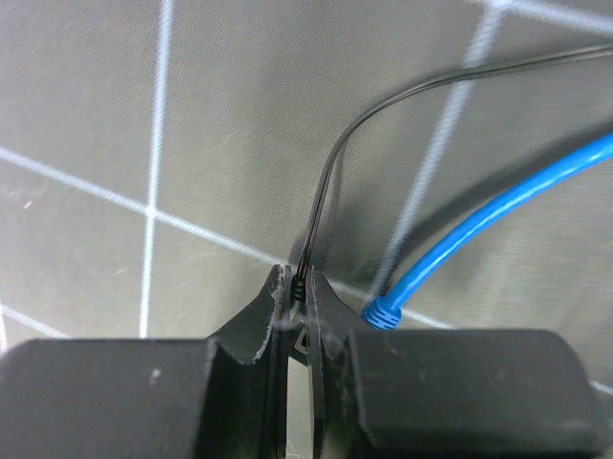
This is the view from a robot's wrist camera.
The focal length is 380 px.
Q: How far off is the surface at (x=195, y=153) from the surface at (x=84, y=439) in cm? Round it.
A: 13 cm
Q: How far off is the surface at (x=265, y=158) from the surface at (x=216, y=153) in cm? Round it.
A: 2 cm
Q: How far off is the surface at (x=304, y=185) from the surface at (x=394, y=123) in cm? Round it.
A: 4 cm
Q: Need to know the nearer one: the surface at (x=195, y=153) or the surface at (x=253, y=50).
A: the surface at (x=253, y=50)
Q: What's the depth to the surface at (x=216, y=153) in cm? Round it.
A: 15 cm
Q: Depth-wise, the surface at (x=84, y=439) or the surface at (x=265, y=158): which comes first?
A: the surface at (x=84, y=439)
